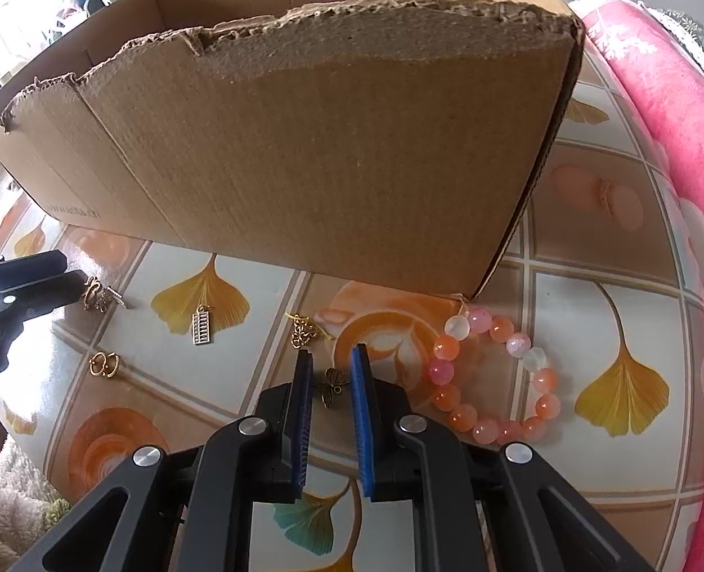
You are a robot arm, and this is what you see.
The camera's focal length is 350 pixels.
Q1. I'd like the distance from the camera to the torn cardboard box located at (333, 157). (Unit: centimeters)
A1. 8.6 cm

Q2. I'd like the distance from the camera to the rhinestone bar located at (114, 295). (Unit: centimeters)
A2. 15.4 cm

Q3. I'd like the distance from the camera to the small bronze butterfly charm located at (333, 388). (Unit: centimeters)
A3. 12.7 cm

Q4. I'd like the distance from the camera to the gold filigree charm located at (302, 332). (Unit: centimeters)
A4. 13.9 cm

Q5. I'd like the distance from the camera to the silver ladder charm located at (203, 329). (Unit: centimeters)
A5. 14.2 cm

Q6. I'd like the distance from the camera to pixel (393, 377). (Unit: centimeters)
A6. 12.7 cm

